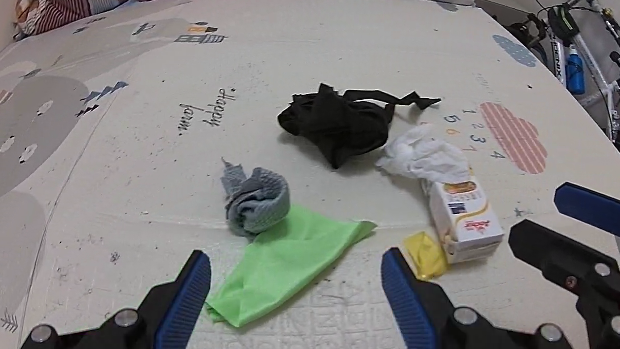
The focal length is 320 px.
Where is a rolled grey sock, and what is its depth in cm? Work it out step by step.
Location: (254, 201)
Opposite edges: (226, 197), (290, 208)
Apparent size = sqrt((290 - 226)**2 + (208 - 197)**2) = 65 px
True size ~ 5.7 cm
Depth = focal length * true size / apparent size = 320 * 5.7 / 65 = 28.1 cm
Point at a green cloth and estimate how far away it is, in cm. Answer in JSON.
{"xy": [287, 268], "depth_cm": 25.4}
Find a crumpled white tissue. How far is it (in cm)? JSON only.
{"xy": [426, 155], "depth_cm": 29.9}
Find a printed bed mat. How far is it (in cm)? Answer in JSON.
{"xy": [138, 129], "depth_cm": 37.2}
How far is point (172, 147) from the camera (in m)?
0.36
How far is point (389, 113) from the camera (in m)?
0.41
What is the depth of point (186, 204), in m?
0.31
